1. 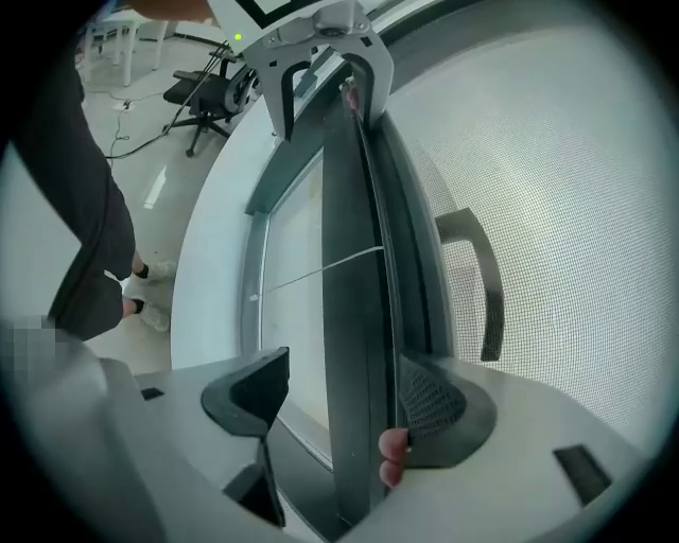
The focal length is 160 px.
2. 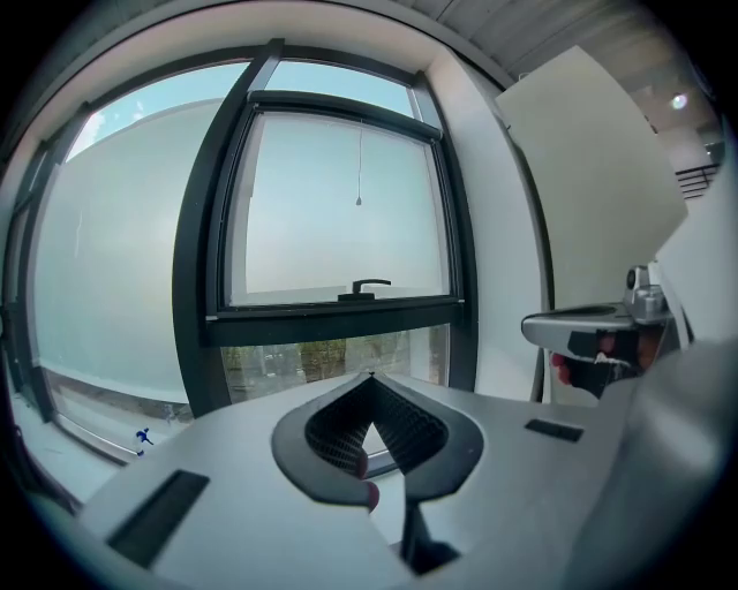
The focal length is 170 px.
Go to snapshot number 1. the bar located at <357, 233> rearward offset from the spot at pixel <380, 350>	0.021m
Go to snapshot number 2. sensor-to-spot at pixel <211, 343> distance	0.362m
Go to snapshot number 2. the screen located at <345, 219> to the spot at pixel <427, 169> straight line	0.510m
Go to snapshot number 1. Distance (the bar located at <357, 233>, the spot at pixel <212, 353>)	0.758m
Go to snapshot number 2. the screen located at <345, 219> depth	0.573m
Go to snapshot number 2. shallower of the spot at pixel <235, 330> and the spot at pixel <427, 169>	the spot at pixel <235, 330>
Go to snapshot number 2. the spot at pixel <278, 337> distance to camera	0.431m
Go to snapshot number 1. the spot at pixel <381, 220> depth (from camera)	0.120m
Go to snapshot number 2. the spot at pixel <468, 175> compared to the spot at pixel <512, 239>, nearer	the spot at pixel <512, 239>
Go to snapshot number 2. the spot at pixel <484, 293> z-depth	0.599m
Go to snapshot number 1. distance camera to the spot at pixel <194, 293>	0.532m
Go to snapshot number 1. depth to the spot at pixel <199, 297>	0.542m
